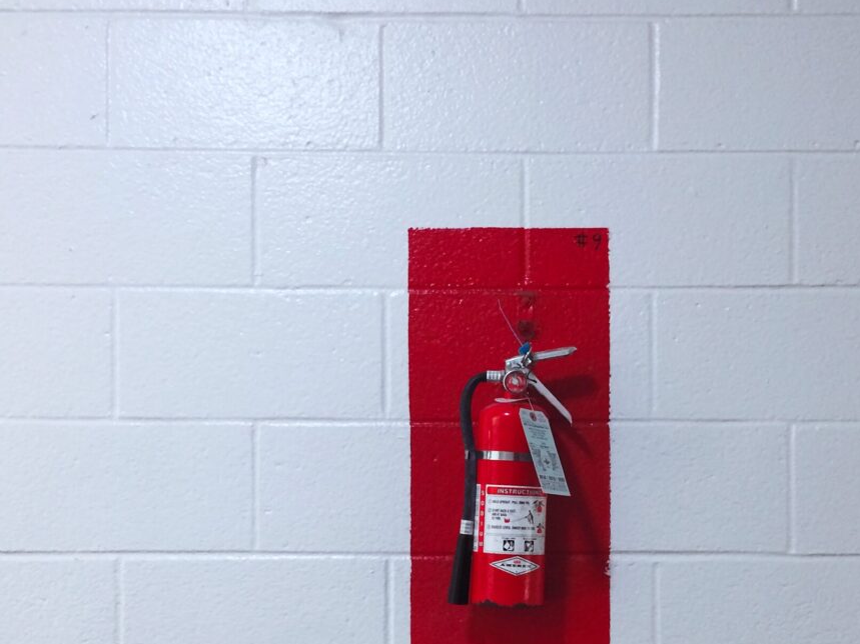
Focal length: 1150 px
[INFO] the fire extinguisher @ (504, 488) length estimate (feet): 1.2
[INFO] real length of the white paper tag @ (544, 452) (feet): 0.4
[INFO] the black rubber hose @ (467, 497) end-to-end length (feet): 1.1
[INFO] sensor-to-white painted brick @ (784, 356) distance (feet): 5.8
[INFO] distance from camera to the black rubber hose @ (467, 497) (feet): 5.5
